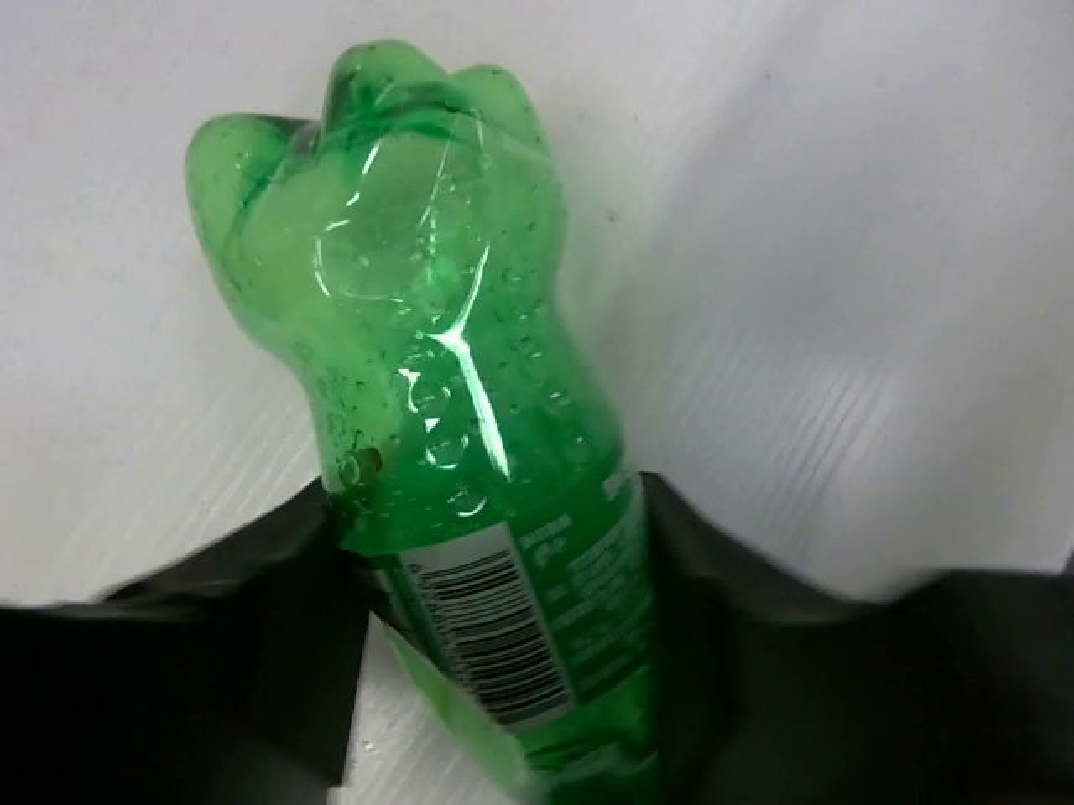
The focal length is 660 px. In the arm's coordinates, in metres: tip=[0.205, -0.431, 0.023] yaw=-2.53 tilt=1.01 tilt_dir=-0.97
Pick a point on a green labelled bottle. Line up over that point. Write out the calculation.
Green labelled bottle: at (440, 336)
Spot straight below the gripper: (510, 482)
Error right in the image ≈ -0.011 m
Error up in the image ≈ 0.022 m
Image right, in the arm's axes = (cos(yaw), sin(yaw)) = (cos(-2.53), sin(-2.53)) = (-0.819, -0.574)
Image up, in the arm's axes = (-sin(yaw), cos(yaw)) = (0.574, -0.819)
Move = error right × image right + error up × image up = -0.011 × (-0.819, -0.574) + 0.022 × (0.574, -0.819) = (0.022, -0.012) m
Target = tip + move = (0.205, -0.431) + (0.022, -0.012) = (0.227, -0.443) m
Distance to move = √(0.022² + (-0.012)²) = 0.025 m
Lined up to begin with (within 0.02 m)? 0.025 ≥ 0.02, so no
